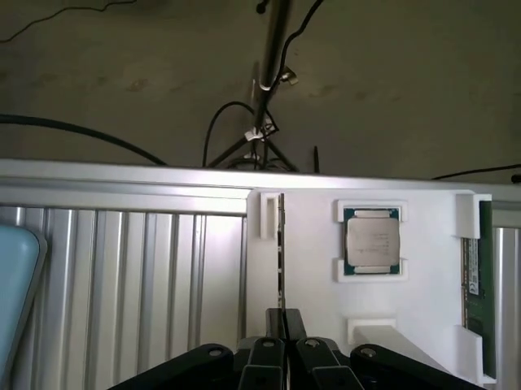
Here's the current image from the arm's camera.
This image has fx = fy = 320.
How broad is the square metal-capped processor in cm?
4.2 centimeters
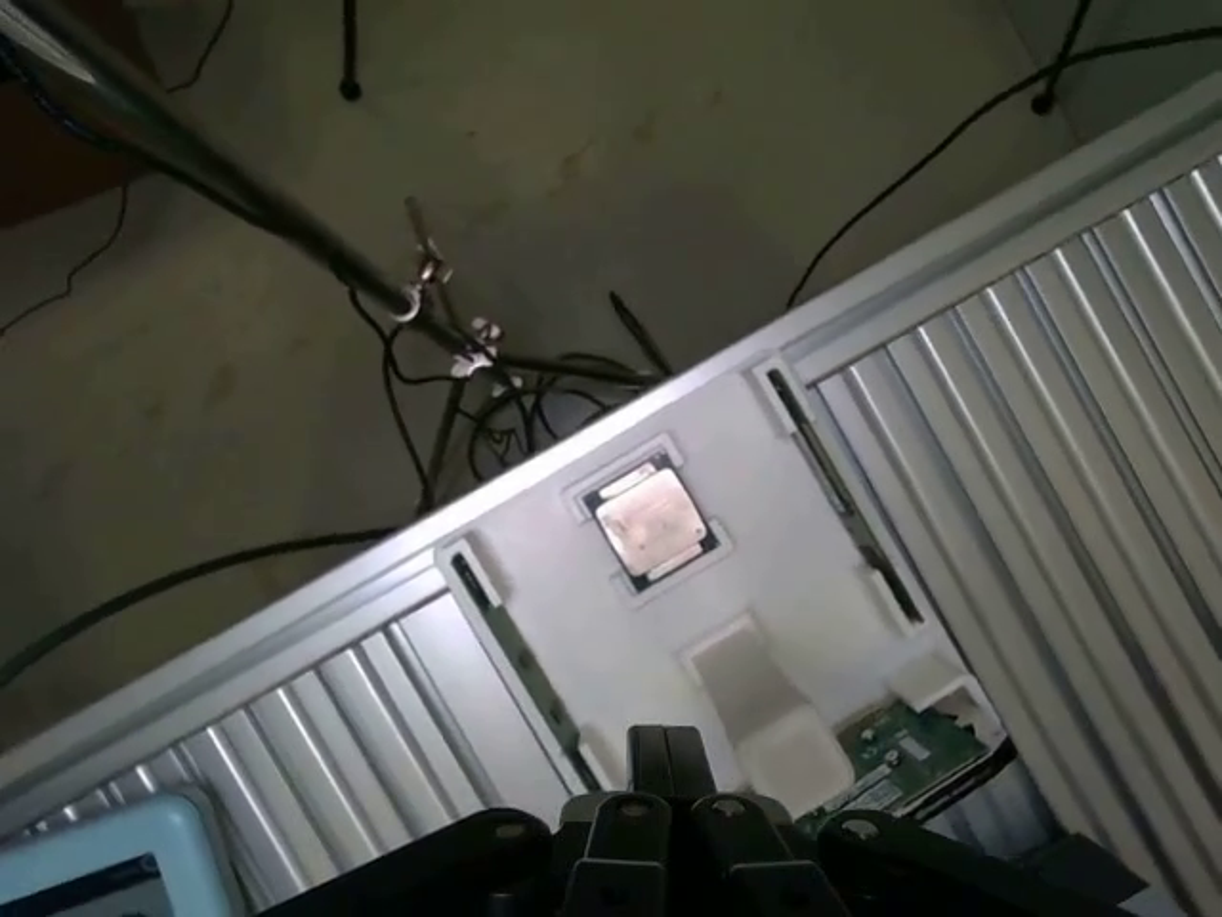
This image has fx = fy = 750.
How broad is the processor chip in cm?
4.2 centimeters
